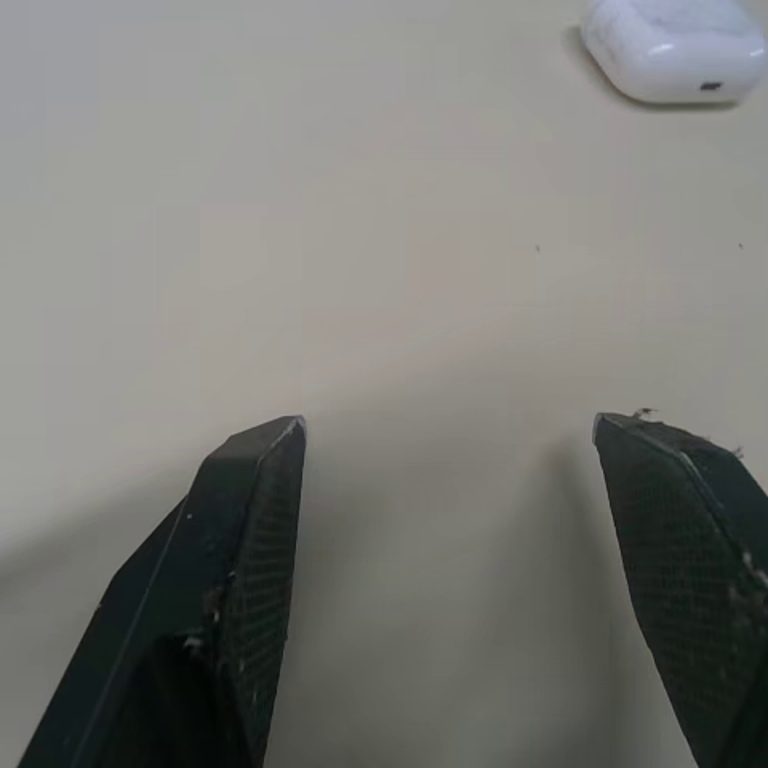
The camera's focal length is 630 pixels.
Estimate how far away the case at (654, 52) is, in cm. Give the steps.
True size ~ 5.3 cm
Edge pixels: (588, 52), (767, 52)
Apparent size = 767 - 588 = 179 px
Depth = focal length * true size / apparent size = 630 * 5.3 / 179 = 18.7 cm
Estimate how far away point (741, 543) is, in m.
0.063
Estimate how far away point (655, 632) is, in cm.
8.0
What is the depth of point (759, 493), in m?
0.068
